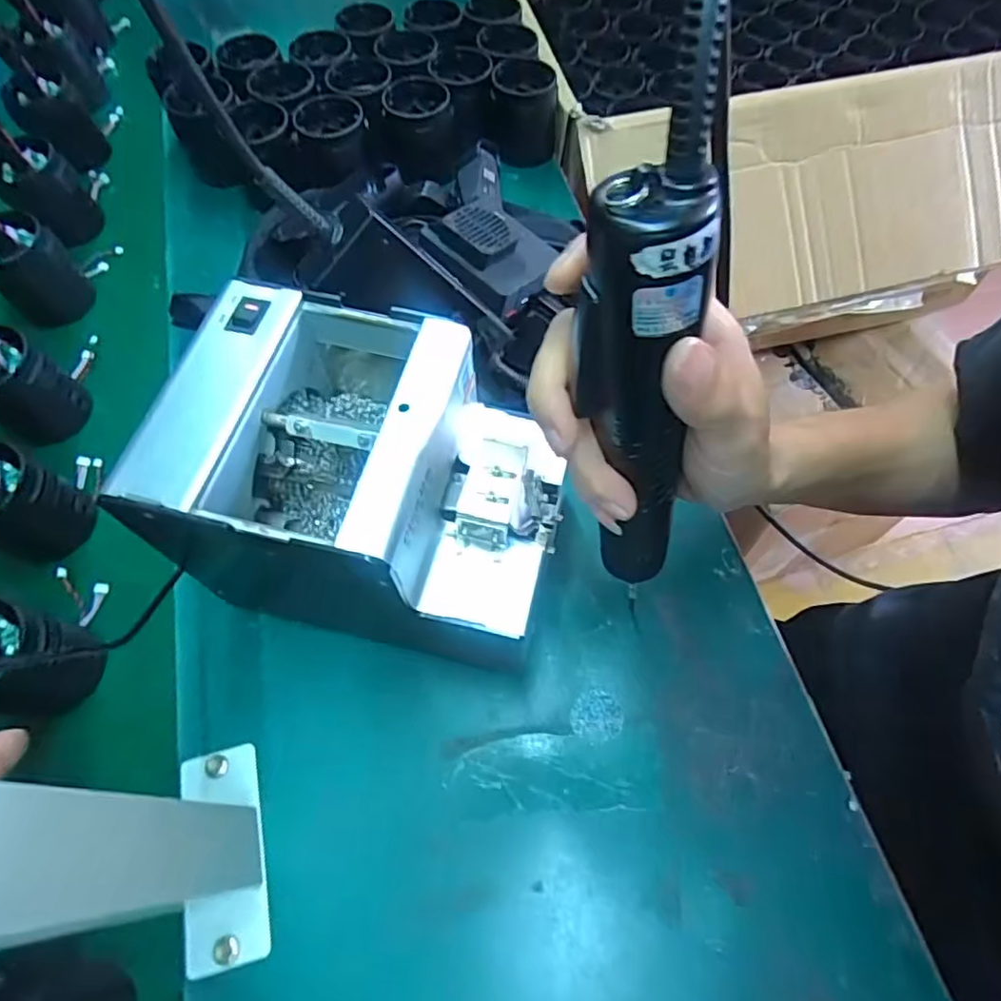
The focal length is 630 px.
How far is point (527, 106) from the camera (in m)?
0.533
